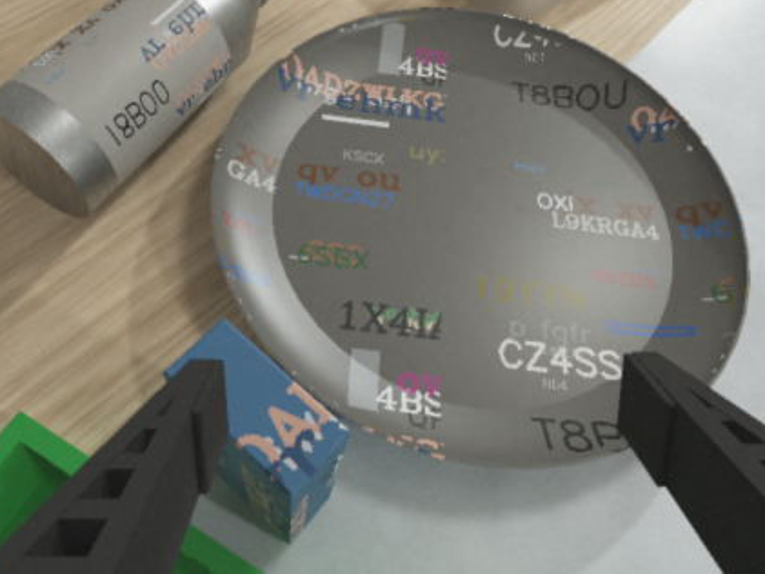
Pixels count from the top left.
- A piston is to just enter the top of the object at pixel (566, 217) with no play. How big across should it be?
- About 0.212 m.
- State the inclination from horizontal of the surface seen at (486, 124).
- About 0 deg.
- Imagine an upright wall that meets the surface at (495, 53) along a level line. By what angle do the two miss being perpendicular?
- About 25 deg.
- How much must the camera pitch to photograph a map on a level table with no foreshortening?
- About 27 deg.
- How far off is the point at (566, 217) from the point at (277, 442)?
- About 0.181 m.
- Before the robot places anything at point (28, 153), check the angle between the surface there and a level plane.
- About 90 deg.
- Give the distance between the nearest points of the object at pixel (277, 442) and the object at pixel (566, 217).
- About 0.017 m.
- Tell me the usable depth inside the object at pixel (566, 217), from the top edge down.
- About 0.015 m.
